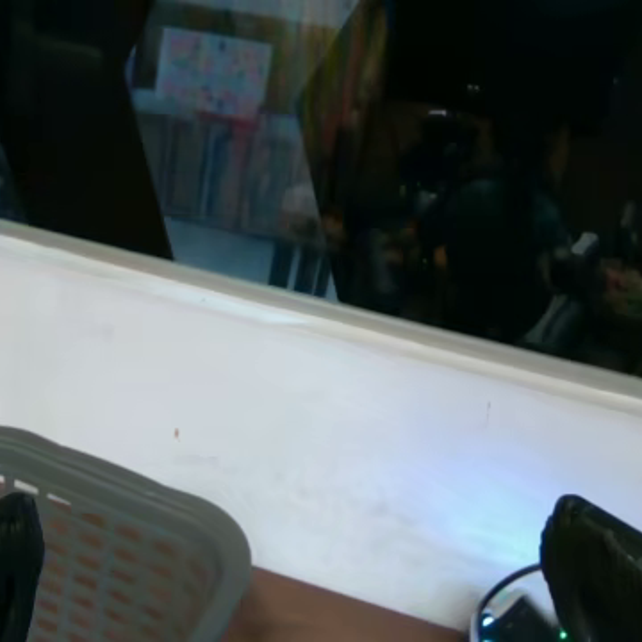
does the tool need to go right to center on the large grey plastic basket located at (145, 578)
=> No.
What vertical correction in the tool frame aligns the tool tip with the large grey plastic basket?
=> Down: 33.5 cm.
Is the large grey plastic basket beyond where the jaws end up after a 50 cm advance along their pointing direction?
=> No.
